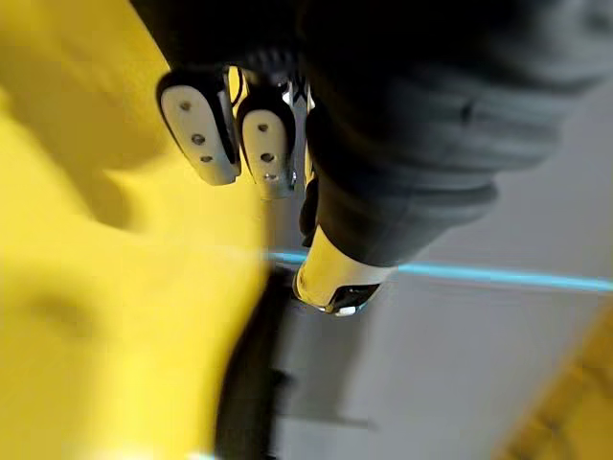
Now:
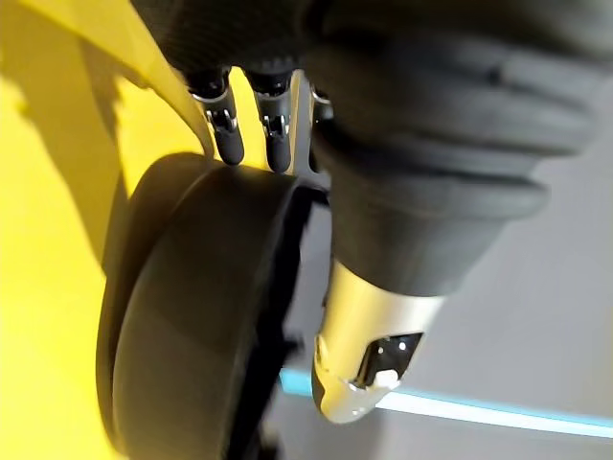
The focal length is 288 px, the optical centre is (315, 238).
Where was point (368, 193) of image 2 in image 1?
on the gripper
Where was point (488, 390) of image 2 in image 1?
[481, 257]
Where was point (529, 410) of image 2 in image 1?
[517, 273]
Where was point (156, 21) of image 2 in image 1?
on the gripper
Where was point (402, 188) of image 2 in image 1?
moved
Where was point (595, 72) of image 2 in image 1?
on the gripper
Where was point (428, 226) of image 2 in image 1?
moved
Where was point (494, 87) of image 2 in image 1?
on the gripper
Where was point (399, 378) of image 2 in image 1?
on the gripper
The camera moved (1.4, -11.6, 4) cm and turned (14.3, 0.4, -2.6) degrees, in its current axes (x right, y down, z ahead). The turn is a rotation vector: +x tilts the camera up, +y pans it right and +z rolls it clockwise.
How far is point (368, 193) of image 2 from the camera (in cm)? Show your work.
Match in image 1: it moves with the camera, so can't triangulate
Depth by eye ≈ 6.4 cm
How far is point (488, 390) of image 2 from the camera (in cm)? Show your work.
Match in image 1: (481, 257)
Lens distortion: small
Without the rotation = (481, 257) rotated by (-14.3, -0.4, 2.6) degrees = (484, 340)
Shift in y = 340 - 390 = -50 px
Pixels from centre = 340 - 238 = 102 px
Depth = (focal length · move down - pixels from centre · move ahead) / shift = (288 · (-11.6) - 102 · 4) / (-50) = (-3340.8 - 408) / (-50) = -3748.8 / (-50) = 75.0 cm
